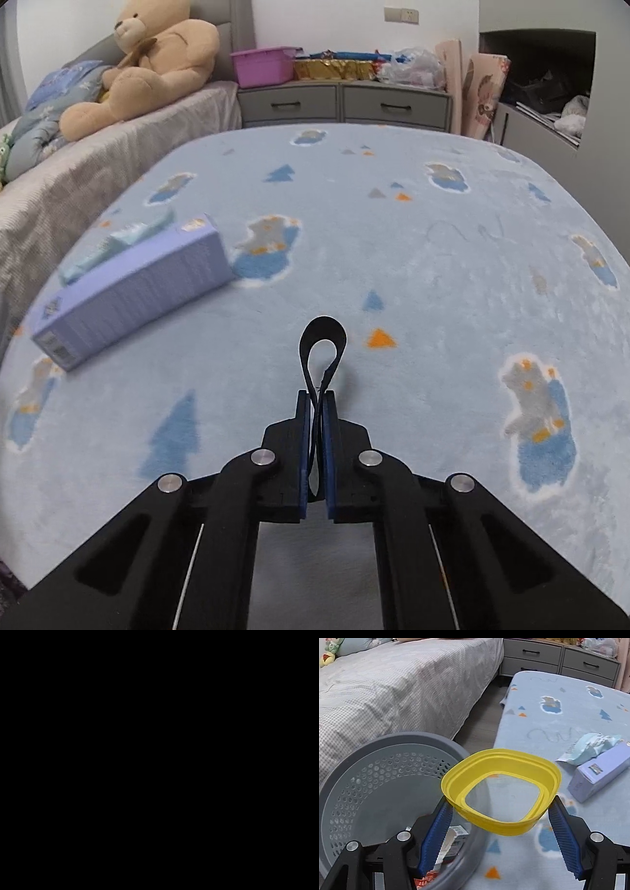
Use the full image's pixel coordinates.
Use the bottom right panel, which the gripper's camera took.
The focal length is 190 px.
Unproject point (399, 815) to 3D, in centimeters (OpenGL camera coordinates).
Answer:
(-17.1, -11.5, -38.3)

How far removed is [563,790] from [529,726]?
15.1cm

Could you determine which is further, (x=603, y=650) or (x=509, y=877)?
(x=603, y=650)

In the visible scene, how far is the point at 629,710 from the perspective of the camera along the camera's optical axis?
15.52 inches

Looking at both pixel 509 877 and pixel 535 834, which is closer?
pixel 509 877

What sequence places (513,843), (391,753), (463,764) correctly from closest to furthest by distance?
(463,764), (513,843), (391,753)

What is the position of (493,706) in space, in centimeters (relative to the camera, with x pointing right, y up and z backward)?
(12.5, 40.1, -123.8)

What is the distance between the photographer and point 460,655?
2.251 ft

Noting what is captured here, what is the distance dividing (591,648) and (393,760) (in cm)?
151.5

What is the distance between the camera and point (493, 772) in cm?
14.5

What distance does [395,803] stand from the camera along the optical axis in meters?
0.36

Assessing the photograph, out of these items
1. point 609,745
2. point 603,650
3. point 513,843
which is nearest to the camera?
point 513,843

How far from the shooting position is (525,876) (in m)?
0.16

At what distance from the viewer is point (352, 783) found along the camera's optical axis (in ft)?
0.91

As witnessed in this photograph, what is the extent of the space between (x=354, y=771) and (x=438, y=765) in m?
0.15

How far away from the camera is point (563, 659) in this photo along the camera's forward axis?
3.622 feet

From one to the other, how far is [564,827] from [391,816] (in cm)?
37.4

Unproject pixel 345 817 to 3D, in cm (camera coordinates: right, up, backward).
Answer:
(-22.7, -9.2, -25.6)

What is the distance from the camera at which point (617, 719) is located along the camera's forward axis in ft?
1.18

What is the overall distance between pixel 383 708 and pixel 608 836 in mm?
501

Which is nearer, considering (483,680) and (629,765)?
(629,765)

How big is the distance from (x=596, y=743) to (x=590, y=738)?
1.5 centimetres

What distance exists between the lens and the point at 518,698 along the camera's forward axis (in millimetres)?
414
